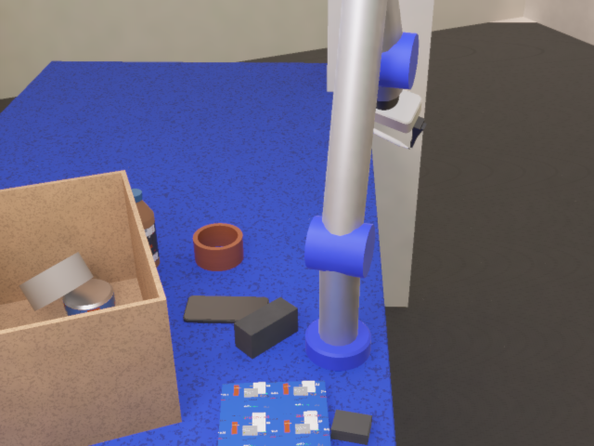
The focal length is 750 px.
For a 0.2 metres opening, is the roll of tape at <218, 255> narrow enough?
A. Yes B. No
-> A. Yes
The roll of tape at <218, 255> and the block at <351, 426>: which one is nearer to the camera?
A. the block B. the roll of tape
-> A. the block
